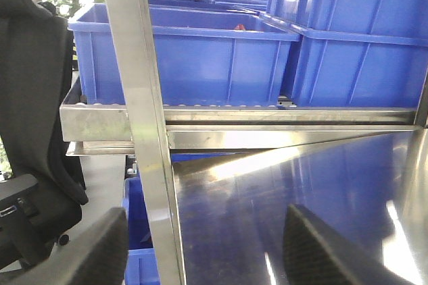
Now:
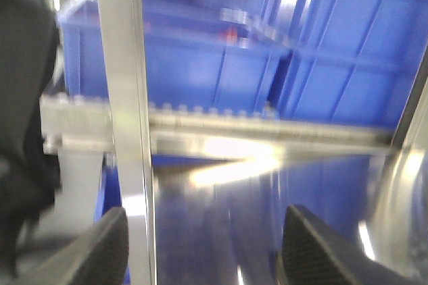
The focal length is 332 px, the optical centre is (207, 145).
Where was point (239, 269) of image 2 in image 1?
[266, 253]
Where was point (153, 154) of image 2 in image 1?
[171, 152]
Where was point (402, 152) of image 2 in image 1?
[426, 131]
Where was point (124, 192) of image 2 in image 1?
[146, 190]
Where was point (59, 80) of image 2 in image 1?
[76, 88]
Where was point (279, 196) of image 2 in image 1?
[302, 183]
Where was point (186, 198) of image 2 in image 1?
[208, 191]
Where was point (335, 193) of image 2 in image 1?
[360, 174]
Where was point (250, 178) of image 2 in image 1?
[271, 167]
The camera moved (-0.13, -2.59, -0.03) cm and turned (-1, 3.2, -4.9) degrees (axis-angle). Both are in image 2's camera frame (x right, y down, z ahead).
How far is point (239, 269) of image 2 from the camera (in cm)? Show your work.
Match in image 1: (266, 253)
Lens distortion: small
With the camera's turn undone = (266, 253) rotated by (1, -3.2, 4.9) degrees = (238, 250)
Parallax in y = 250 − 269 = -19 px
Pixels from centre = 250 − 145 = 105 px
Depth = (focal length × move down − pixels from centre × move ahead) ÷ parallax = (332 × (-2.59) − 105 × (-0.03)) ÷ (-19) = (-859.88 − (-3.15)) ÷ (-19) = -856.73 ÷ (-19) = 45.1 cm
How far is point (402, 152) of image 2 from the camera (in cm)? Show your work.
Match in image 1: (426, 131)
Lens distortion: small
With the camera's turn undone = (426, 131) rotated by (1, -3.2, 4.9) degrees = (401, 143)
Parallax in y = 143 − 152 = -9 px, too small to triangulate
Depth by eye ≈ 76.1 cm
